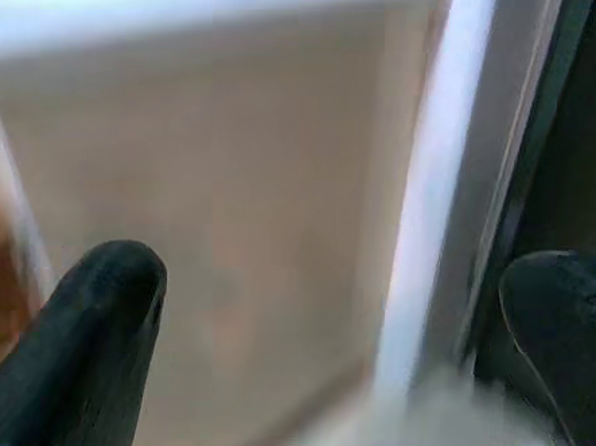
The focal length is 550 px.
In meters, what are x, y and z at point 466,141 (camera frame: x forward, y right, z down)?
(0.741, 0.227, -0.110)

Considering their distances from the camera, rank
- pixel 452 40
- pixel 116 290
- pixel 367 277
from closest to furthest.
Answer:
pixel 116 290 < pixel 452 40 < pixel 367 277

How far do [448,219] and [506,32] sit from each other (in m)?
0.26

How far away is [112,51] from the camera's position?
432mm

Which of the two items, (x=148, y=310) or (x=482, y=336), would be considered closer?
(x=148, y=310)

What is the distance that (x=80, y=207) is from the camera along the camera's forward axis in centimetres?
46.5

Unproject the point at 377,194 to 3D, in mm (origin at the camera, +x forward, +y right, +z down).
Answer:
(786, 114, -41)

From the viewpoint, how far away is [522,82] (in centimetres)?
76.3

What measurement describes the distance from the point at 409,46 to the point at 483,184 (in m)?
0.25

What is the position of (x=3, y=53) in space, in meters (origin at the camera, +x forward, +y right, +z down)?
(0.372, -0.199, -0.115)

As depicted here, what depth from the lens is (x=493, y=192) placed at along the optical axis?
838mm

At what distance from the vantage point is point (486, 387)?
1009 millimetres

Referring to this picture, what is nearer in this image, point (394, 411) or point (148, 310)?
point (148, 310)

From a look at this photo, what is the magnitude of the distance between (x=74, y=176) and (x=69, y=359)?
1.369ft

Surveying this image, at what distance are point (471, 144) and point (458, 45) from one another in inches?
5.50

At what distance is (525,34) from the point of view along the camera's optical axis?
2.359ft

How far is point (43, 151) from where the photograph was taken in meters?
0.42

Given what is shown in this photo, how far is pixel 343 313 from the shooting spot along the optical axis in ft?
2.81

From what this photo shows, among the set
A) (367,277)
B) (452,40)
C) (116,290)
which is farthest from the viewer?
(367,277)

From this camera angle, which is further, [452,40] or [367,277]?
[367,277]

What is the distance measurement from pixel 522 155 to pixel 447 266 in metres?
0.20

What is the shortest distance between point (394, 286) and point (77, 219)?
554 millimetres

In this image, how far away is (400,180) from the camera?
0.81 m
